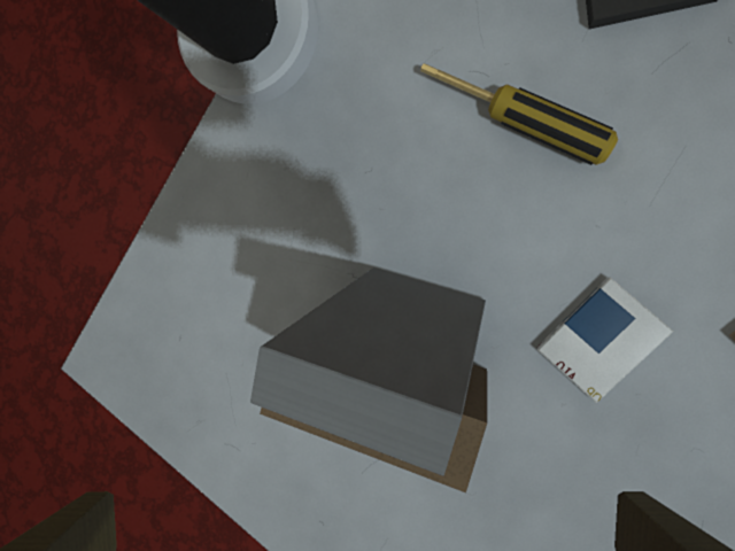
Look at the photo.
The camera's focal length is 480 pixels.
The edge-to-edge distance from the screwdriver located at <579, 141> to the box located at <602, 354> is 6.2 centimetres.
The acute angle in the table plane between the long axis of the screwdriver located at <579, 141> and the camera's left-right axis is 28°.
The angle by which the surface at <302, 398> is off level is 10°.
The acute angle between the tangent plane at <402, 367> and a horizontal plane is 80°.
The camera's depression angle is 76°.
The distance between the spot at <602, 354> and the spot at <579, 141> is 11.6 centimetres.
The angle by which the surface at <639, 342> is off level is 0°.
